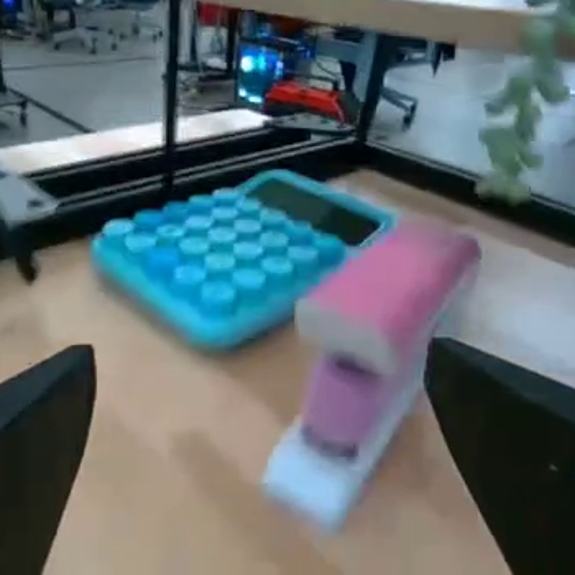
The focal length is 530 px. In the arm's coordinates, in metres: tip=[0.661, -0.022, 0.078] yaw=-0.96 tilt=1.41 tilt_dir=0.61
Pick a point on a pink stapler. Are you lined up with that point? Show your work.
Pink stapler: pixel (372, 370)
Going straight down, the gripper lands: below the image
Error right in the image ≈ 0.036 m
Error up in the image ≈ 0.034 m
Image right, in the arm's axes = (cos(yaw), sin(yaw)) = (cos(-0.96), sin(-0.96)) = (0.574, -0.819)
Image up, in the arm's axes = (-sin(yaw), cos(yaw)) = (0.819, 0.574)
Move = error right * image right + error up * image up = 0.036 * (0.574, -0.819) + 0.034 * (0.819, 0.574) = (0.049, -0.010) m
Goal = tip + move = (0.661, -0.022) + (0.049, -0.010) = (0.710, -0.032) m
Distance to move = sqrt(0.049^2 + (-0.010)^2) = 0.050 m
Lined up (within 0.02 m)? 0.050 >= 0.02, so no
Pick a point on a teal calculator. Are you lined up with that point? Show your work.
Teal calculator: pixel (224, 255)
Going straight down, the gripper lands: below the image
Error right in the image ≈ -0.005 m
Error up in the image ≈ 0.152 m
Image right, in the arm's axes = (cos(yaw), sin(yaw)) = (cos(-0.96), sin(-0.96)) = (0.574, -0.819)
Image up, in the arm's axes = (-sin(yaw), cos(yaw)) = (0.819, 0.574)
Move = error right * image right + error up * image up = -0.005 * (0.574, -0.819) + 0.152 * (0.819, 0.574) = (0.122, 0.091) m
Goal = tip + move = (0.661, -0.022) + (0.122, 0.091) = (0.783, 0.069) m
Distance to move = sqrt(0.122^2 + 0.091^2) = 0.152 m
Lined up (within 0.02 m)? 0.152 >= 0.02, so no
